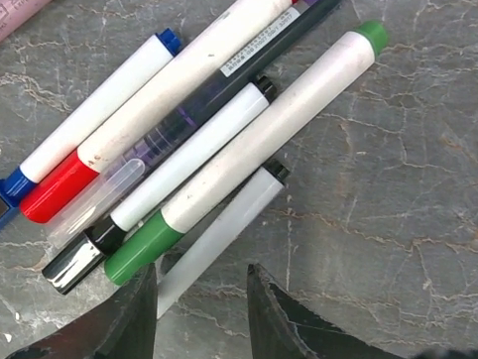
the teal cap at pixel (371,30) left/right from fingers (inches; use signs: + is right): 2.2
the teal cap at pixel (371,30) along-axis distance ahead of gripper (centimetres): 5.5
